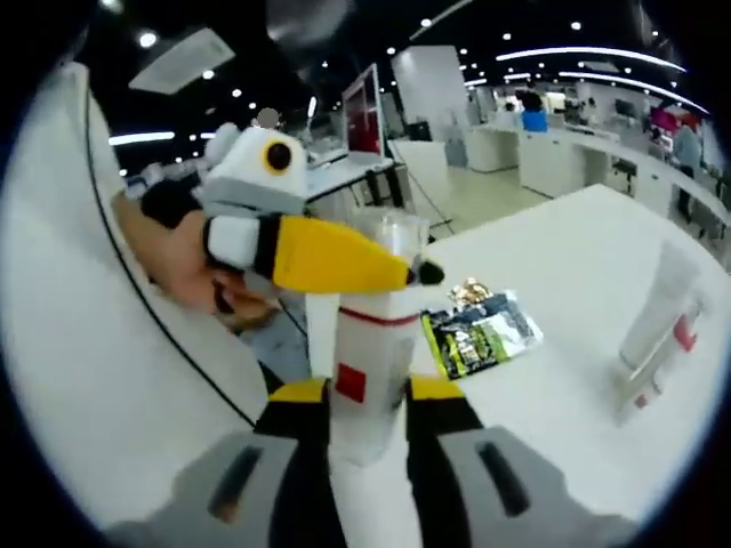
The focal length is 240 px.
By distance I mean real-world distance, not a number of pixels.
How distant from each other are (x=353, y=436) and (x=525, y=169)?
10.502 feet

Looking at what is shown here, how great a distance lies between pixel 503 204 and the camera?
2216 millimetres

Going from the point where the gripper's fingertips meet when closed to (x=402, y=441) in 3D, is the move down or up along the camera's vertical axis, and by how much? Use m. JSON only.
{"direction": "down", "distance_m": 0.135}

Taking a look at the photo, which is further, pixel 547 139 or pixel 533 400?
pixel 547 139

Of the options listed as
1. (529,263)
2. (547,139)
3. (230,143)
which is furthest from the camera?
(547,139)

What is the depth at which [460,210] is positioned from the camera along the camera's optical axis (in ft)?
7.692

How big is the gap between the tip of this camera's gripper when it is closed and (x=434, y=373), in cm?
18.3

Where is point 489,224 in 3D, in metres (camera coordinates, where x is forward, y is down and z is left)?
(0.533, -0.117, -0.305)

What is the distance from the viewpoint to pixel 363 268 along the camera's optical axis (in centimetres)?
6.7

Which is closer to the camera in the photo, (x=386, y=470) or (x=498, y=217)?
(x=386, y=470)

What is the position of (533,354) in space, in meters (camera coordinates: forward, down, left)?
(0.245, 0.110, -0.220)

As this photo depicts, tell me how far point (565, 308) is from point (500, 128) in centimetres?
336.8

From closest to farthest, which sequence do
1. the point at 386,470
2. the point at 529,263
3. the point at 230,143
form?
the point at 230,143, the point at 386,470, the point at 529,263

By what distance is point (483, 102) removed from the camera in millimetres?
3664

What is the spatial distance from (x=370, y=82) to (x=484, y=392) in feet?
2.031

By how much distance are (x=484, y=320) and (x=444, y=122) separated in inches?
179.50

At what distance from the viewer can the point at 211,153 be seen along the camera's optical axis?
117 mm

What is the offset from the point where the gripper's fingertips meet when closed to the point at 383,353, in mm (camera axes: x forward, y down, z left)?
(-39, -23, 5)

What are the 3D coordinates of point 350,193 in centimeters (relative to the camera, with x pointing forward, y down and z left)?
(172.4, -58.2, 12.5)

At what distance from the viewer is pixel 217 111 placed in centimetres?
320.5

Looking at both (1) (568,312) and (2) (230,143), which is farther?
(1) (568,312)

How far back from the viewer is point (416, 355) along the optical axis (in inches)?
12.19

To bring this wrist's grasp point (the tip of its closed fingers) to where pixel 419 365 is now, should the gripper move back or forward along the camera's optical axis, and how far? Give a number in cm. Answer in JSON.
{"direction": "forward", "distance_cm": 16.6}

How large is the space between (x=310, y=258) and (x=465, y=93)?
16.602ft

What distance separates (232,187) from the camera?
0.122m

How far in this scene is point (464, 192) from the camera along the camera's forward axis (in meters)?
2.727

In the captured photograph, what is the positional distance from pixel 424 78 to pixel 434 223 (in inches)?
129.09
